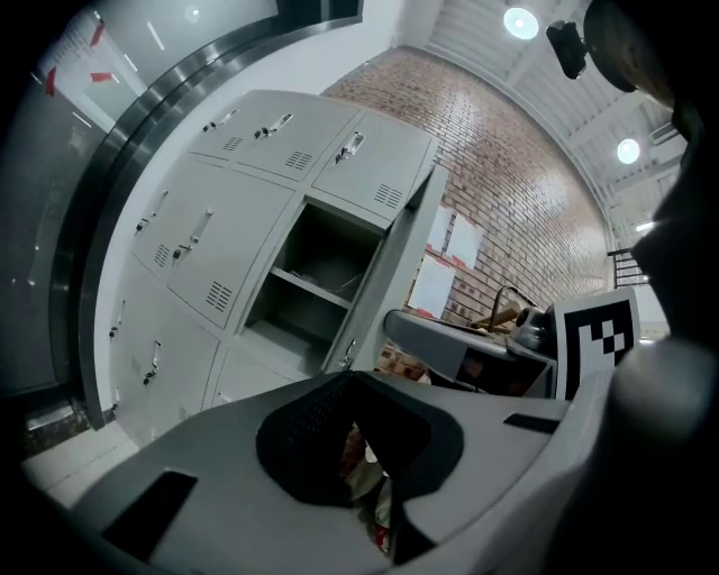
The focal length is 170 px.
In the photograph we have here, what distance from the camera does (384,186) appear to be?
1.469 ft

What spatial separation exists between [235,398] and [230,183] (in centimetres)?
62.4

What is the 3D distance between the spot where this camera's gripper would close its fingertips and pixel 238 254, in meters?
0.441

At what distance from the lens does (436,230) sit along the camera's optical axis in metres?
0.914

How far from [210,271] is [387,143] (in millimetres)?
669

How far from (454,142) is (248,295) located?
5.668 ft

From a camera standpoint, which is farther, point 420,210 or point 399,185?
point 399,185

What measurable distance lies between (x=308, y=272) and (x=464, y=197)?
112.1 centimetres

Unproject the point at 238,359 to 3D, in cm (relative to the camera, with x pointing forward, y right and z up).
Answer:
(36.5, -30.5, -19.7)

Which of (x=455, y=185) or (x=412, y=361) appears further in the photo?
(x=455, y=185)

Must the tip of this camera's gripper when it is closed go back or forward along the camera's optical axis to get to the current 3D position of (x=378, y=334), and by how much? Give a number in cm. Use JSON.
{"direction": "forward", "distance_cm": 3.4}

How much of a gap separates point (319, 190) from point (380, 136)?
31.0cm

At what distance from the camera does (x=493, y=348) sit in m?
0.080

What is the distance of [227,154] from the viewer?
0.406m

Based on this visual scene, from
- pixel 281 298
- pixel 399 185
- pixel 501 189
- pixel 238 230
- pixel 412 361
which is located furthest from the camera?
pixel 501 189

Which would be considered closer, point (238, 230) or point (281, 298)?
point (238, 230)

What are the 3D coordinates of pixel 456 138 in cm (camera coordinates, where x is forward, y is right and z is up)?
(103.4, 84.0, 122.6)

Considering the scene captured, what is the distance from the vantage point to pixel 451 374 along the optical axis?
92 millimetres

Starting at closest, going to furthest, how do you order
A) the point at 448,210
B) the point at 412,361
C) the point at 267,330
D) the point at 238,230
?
the point at 238,230
the point at 267,330
the point at 412,361
the point at 448,210

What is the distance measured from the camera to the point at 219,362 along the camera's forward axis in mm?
356

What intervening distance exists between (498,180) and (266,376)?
1.928 metres

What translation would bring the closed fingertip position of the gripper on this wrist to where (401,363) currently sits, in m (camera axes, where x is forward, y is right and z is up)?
(0.727, 0.231, -0.369)

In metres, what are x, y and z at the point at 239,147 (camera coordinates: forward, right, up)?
(0.413, -0.398, 0.466)

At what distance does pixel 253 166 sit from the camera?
413mm

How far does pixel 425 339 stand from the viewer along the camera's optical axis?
109 mm

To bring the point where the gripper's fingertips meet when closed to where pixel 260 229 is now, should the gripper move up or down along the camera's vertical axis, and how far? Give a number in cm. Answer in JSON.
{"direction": "up", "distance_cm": 19.7}

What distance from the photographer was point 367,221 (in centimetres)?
43.2
